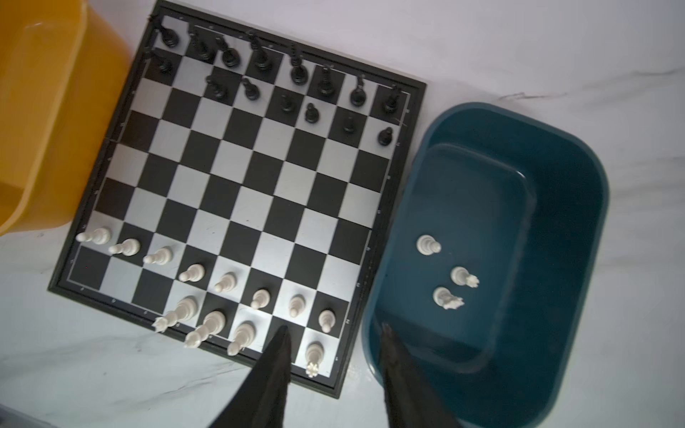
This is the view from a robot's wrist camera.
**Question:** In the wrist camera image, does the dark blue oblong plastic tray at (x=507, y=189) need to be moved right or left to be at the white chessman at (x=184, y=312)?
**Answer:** left

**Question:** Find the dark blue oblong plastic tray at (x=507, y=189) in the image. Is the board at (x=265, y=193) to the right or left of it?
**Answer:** left

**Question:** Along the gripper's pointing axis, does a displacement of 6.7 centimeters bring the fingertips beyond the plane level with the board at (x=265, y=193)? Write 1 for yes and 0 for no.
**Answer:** 0

